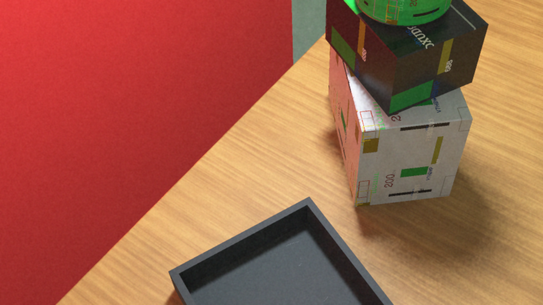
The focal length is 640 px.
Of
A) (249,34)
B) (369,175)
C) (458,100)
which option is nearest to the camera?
(458,100)

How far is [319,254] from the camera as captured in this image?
1.615 ft

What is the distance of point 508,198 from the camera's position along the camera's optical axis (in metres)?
0.519

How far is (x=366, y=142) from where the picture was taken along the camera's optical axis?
0.454 meters

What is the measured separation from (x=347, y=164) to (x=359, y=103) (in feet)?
0.273

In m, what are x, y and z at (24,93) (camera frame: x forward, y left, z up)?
(0.683, 0.263, 0.063)

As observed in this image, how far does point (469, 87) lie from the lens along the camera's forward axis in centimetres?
59.6

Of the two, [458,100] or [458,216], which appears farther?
[458,216]

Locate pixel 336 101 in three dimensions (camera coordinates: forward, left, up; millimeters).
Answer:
(550, -56, 43)

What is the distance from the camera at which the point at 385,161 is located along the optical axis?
47.5cm

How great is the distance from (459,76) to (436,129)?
0.136 feet

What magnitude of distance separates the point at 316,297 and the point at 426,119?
0.498ft

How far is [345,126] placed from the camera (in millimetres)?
518

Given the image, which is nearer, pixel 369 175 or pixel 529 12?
pixel 369 175

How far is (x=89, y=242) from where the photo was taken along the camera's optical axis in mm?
910

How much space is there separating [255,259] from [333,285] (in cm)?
6.3

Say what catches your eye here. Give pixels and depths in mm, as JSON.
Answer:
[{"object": "box", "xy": [406, 52], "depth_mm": 409}]

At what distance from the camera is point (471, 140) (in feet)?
1.829
